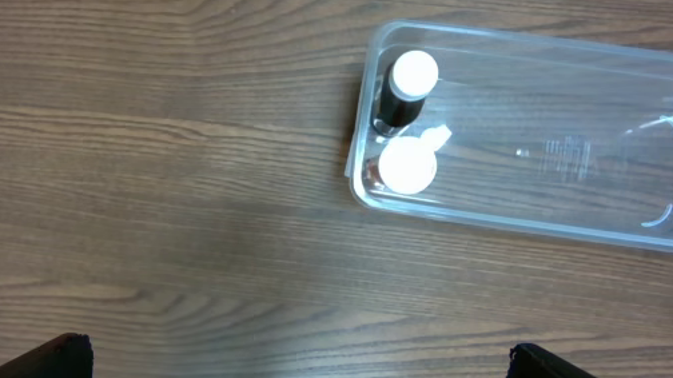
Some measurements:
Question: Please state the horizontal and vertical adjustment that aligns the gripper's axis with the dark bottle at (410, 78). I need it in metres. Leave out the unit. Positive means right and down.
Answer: 0.074, -0.022

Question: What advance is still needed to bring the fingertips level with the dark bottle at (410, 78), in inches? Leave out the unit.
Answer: 8.7

